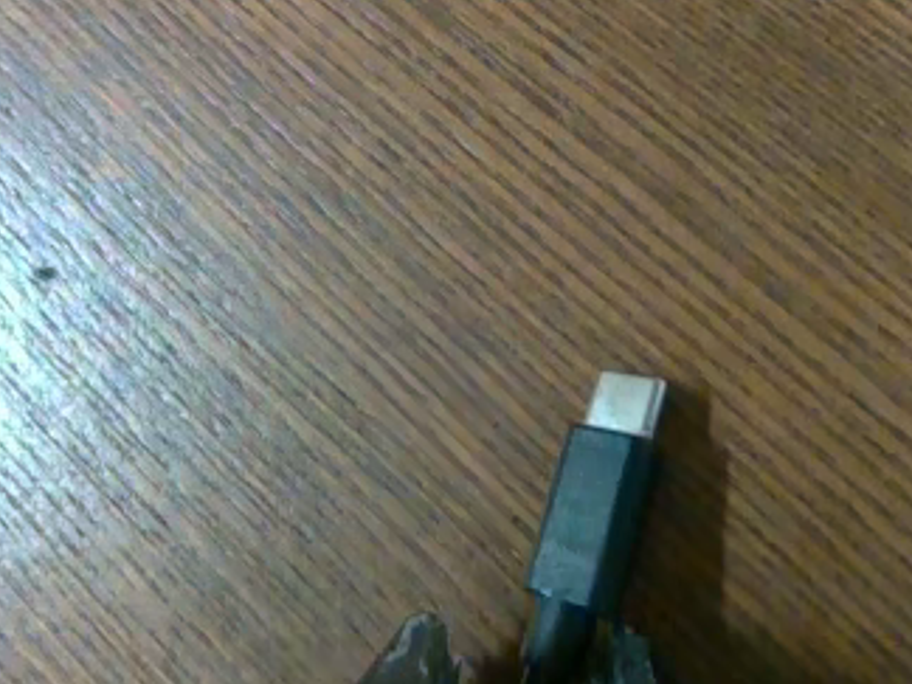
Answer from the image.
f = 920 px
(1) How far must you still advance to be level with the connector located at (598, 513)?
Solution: 0.006 metres
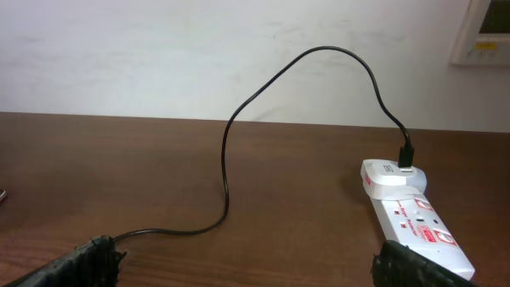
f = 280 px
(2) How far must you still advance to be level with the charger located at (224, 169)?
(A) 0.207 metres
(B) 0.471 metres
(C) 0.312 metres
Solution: C
